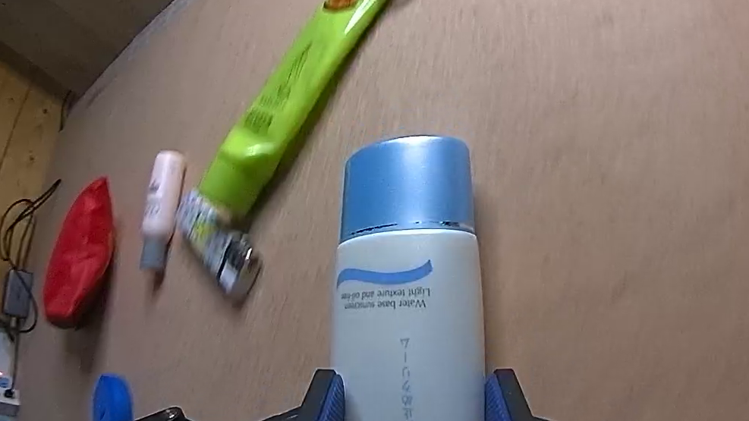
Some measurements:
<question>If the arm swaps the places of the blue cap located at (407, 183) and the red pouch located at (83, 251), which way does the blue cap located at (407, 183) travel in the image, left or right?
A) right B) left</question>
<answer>B)</answer>
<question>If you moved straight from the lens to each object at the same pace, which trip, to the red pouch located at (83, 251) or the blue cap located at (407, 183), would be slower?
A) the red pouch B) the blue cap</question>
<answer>A)</answer>
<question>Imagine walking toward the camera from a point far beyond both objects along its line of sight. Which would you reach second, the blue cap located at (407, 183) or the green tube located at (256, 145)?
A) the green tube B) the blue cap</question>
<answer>B)</answer>
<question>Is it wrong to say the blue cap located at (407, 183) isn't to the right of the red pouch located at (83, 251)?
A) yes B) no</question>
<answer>A)</answer>
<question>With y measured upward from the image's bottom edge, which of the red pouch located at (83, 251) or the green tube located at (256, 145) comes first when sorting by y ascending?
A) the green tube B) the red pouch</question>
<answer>B)</answer>
